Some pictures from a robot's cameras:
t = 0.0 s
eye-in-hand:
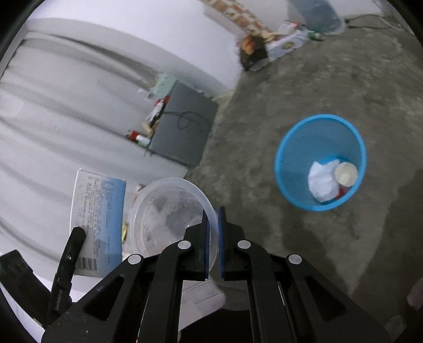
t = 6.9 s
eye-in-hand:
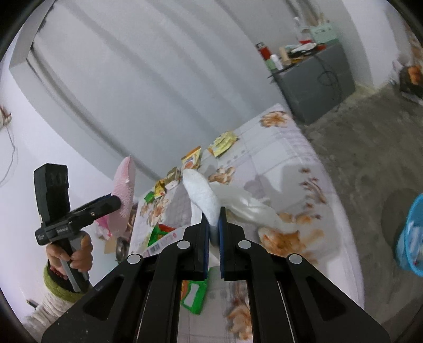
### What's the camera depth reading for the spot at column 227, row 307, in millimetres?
198 millimetres

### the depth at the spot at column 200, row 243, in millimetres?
79 millimetres

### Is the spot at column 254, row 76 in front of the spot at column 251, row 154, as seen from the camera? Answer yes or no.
No

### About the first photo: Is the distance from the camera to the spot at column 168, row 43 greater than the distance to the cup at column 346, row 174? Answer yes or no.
Yes

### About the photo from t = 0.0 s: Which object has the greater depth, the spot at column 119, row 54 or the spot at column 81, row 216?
The spot at column 119, row 54

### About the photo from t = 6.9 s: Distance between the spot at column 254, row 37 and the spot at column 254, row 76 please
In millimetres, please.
314 millimetres

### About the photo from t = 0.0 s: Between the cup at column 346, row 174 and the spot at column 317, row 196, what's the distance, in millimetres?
129 millimetres

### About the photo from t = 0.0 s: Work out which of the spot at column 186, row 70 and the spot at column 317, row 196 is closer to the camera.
The spot at column 317, row 196

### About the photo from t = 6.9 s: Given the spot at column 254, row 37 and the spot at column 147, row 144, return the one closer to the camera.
The spot at column 254, row 37

